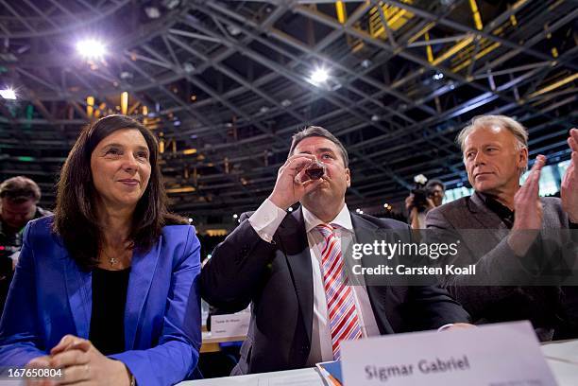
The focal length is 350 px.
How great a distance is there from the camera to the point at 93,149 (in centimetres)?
130

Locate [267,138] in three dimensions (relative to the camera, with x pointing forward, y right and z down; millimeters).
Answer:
(13570, -825, -2107)

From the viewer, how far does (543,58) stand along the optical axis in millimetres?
7383

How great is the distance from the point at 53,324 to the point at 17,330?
0.10m

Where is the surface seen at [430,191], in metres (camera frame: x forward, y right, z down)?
(3.50, 1.41, -0.01)

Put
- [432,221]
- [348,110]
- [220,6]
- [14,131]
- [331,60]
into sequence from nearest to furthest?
1. [432,221]
2. [220,6]
3. [331,60]
4. [348,110]
5. [14,131]

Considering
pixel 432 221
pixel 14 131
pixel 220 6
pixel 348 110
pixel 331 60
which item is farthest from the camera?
pixel 14 131

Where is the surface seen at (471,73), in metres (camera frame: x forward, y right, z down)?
(8.22, 4.29, -2.81)

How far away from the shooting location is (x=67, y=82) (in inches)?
434

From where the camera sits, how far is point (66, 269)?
1.13 meters

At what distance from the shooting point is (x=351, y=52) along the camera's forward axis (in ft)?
28.0

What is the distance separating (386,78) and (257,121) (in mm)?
4538

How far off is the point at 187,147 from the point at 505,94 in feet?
38.7

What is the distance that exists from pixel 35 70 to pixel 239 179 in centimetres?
848

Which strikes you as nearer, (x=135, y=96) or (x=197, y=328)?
(x=197, y=328)

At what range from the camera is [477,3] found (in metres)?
7.17

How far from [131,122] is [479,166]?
149cm

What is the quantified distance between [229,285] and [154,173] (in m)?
0.58

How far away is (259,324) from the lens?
1226mm

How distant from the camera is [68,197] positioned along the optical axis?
129 cm

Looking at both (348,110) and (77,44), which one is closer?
(77,44)

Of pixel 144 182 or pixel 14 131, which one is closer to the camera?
pixel 144 182

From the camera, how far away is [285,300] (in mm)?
1229
